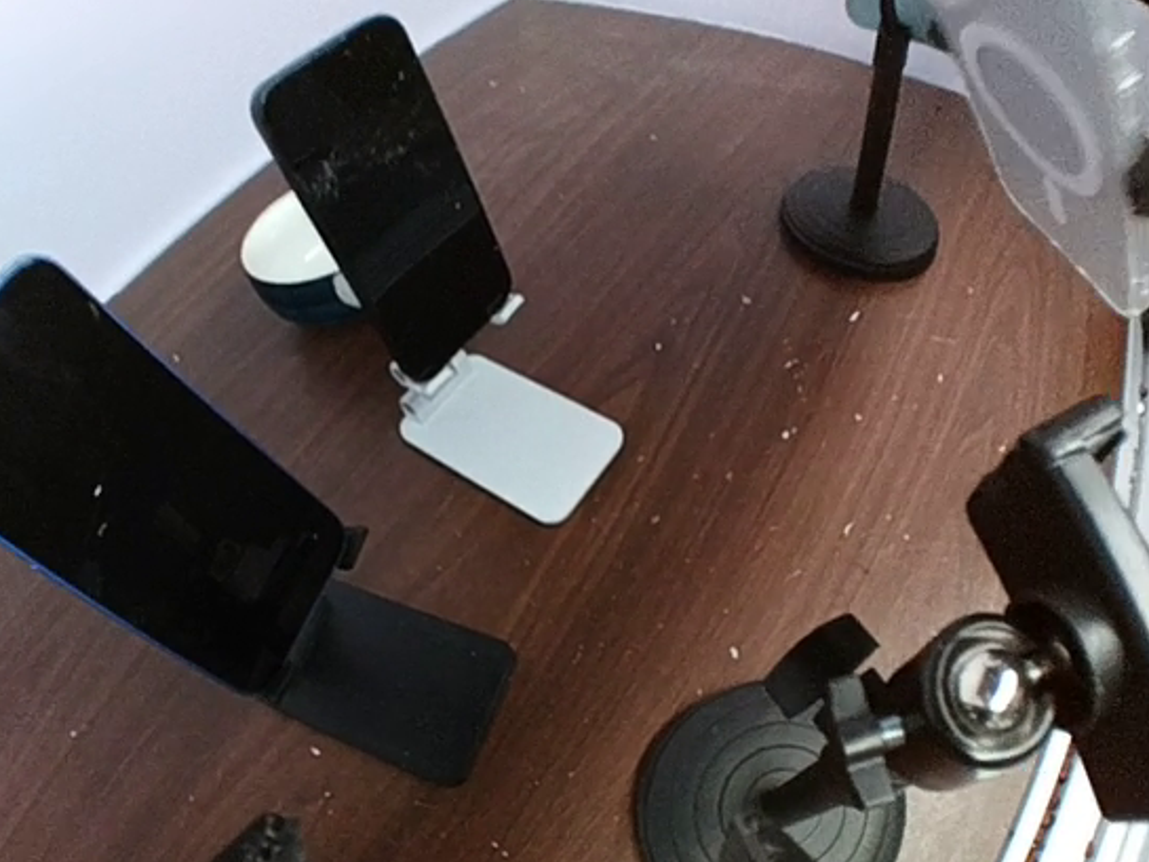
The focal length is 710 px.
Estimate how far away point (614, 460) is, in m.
0.360
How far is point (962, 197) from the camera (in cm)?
42.7
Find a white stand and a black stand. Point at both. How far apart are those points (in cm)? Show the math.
White stand: at (521, 441), depth ~ 36.7 cm
Black stand: at (386, 677), depth ~ 31.2 cm
Gap in the image plane ~ 12.7 cm
Depth gap = 36.7 - 31.2 = 5.5 cm
Total distance = sqrt(gap in the image plane**2 + depth gap**2) = sqrt(12.7**2 + 5.5**2) = 13.8 cm
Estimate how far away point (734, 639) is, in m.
0.301
